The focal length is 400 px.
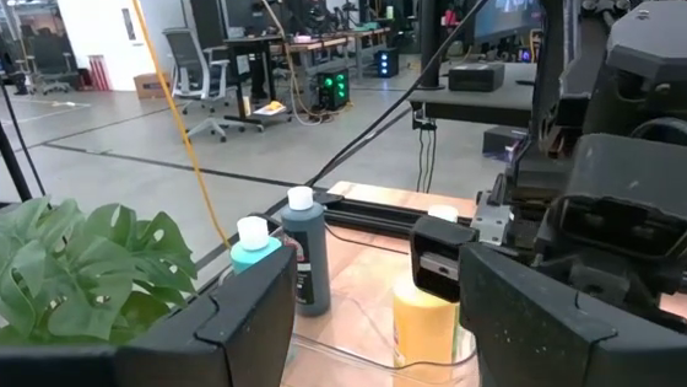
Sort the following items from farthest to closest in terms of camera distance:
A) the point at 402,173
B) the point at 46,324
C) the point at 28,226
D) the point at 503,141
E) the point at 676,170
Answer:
the point at 503,141 > the point at 402,173 > the point at 28,226 > the point at 46,324 > the point at 676,170

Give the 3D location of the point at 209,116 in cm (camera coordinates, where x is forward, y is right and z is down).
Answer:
(461.1, -157.7, -90.7)

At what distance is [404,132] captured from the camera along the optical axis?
12.862 feet

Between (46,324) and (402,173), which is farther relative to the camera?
(402,173)

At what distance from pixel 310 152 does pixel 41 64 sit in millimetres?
4737

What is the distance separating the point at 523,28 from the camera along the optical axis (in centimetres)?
100.6

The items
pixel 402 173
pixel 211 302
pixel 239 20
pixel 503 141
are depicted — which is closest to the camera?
pixel 211 302

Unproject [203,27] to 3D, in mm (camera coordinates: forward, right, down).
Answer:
(4054, -1460, -1720)

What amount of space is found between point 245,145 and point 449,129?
202.9 cm

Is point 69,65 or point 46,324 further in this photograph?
point 69,65

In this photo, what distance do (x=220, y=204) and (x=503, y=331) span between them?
278.2 cm

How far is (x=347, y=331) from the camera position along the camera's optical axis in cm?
47.0

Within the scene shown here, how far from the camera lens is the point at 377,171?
3.06m

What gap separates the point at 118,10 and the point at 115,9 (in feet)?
0.11

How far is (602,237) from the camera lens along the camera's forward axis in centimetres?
18.3

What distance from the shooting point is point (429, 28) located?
3.131ft

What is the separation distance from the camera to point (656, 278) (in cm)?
17.9

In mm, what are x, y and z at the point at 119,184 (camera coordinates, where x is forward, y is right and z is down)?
(3202, -1832, -71)

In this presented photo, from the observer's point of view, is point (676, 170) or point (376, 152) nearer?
point (676, 170)

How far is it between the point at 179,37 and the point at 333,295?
4435 mm

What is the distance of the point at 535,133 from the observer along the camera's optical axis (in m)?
0.52

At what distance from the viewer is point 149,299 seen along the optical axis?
26.9cm

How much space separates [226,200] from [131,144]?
1.99m
